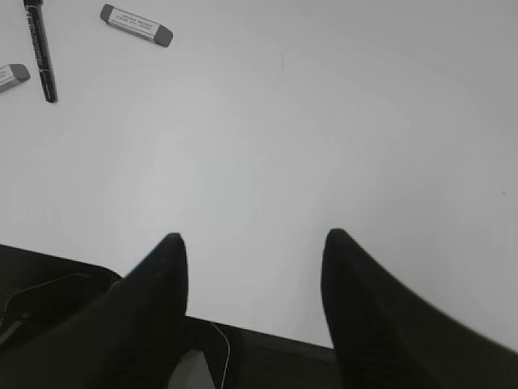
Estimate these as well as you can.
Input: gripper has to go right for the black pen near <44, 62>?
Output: No
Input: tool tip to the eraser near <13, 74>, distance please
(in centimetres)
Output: The gap is 33.9cm.
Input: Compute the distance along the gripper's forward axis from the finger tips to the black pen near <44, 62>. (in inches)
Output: Approximately 10.8in.
